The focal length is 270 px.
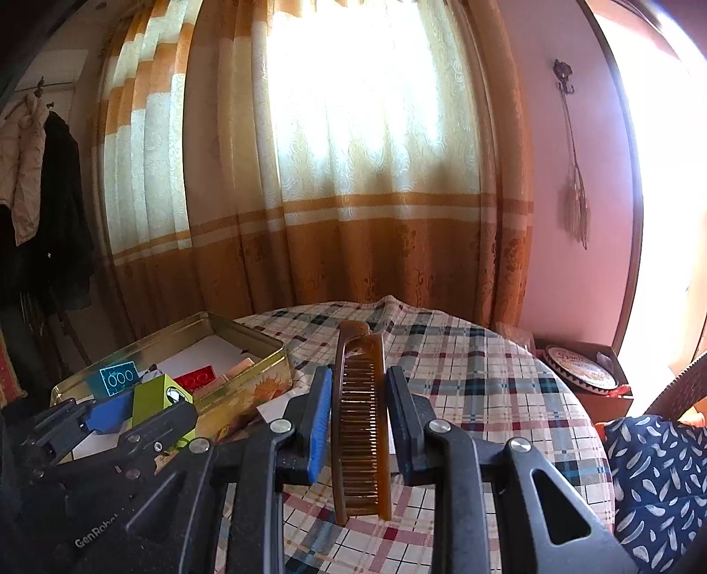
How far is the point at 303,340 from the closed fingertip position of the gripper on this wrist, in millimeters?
257

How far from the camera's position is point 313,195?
67.0 cm

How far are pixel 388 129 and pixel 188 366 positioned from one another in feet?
2.028

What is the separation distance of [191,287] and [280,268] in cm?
41.7

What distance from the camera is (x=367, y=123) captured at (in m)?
0.566

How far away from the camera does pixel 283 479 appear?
6.4 centimetres

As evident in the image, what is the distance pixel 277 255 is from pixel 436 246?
426 millimetres

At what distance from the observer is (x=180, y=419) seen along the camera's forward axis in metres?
0.113

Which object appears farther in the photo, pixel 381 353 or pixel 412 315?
pixel 412 315

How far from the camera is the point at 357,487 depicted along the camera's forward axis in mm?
87

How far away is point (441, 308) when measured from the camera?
699 millimetres

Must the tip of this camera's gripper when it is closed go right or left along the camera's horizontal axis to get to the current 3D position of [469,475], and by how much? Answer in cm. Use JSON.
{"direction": "right", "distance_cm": 2.7}

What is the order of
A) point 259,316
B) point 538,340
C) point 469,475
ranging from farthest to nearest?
1. point 538,340
2. point 259,316
3. point 469,475

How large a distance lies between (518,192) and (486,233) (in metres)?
0.120

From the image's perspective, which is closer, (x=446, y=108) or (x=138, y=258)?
(x=446, y=108)

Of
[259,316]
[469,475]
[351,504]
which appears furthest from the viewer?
[259,316]

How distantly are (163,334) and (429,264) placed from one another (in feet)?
1.942

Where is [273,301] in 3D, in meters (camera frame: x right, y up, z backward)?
(-0.260, 0.009, -0.818)

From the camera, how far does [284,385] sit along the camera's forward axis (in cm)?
27.3

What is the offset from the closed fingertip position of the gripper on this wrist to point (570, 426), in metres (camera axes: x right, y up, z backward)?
(0.181, -0.068, -0.031)

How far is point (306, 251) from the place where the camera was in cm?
70.7

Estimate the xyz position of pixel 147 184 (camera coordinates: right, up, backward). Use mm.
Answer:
(-846, 483, -772)

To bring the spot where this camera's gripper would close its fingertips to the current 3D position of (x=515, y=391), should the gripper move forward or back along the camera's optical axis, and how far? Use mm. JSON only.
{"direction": "forward", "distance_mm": 91}

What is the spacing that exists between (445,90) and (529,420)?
68.1 cm

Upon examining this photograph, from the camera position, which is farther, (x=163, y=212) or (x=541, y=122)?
(x=163, y=212)

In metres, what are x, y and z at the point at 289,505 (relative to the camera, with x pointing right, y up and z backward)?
(-0.048, -0.143, -0.151)

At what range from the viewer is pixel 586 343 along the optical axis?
0.623 m
